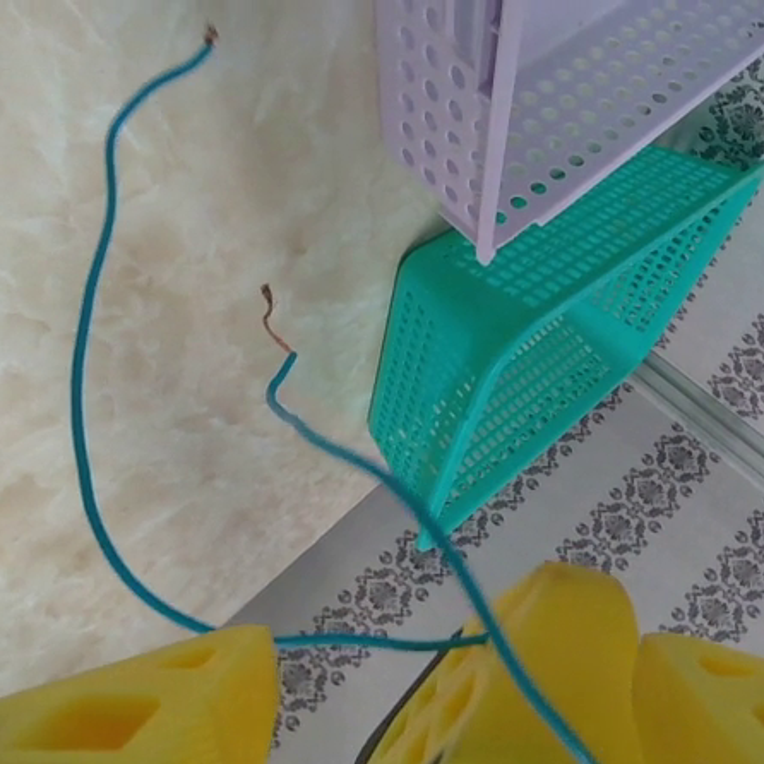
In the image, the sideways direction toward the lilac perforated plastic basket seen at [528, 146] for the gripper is right.
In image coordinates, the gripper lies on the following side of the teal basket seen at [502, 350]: left.
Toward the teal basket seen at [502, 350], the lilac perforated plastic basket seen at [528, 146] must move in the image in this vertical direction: down.
